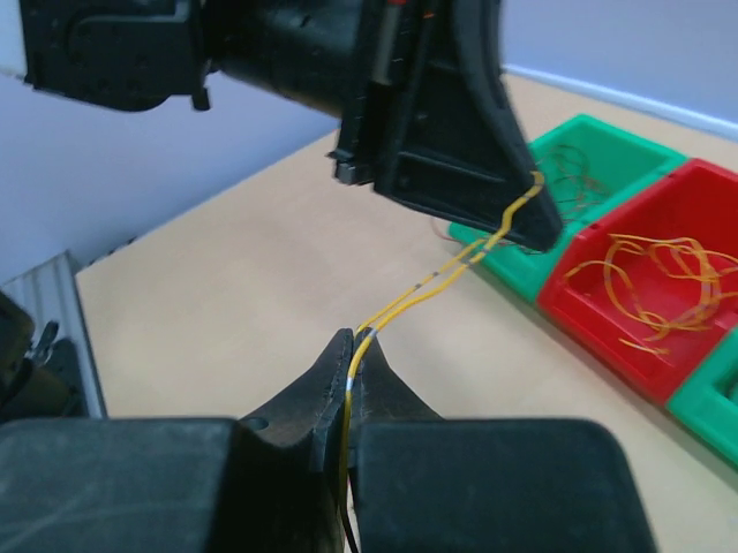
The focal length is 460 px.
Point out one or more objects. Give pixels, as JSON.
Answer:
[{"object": "cable", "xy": [427, 282]}]

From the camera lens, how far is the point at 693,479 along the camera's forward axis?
29.5cm

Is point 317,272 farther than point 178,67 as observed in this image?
Yes

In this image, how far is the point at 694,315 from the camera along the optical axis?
1.202ft

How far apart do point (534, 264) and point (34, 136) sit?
0.609 m

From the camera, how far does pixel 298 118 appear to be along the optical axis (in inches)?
28.87

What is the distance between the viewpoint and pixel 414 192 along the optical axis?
218mm

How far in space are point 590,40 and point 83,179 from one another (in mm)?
724

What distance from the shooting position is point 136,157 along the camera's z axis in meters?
0.637

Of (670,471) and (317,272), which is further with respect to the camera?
(317,272)

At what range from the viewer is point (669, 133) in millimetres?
538

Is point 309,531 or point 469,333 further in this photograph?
point 469,333

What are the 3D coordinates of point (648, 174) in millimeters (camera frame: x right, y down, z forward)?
(237, -90, 385)

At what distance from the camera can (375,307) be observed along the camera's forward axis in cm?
45.6

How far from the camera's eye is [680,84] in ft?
1.826

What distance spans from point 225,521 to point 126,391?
49.1cm

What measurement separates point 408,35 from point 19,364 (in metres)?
0.406

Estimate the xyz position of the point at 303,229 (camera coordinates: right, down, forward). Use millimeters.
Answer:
(-84, -62, 570)
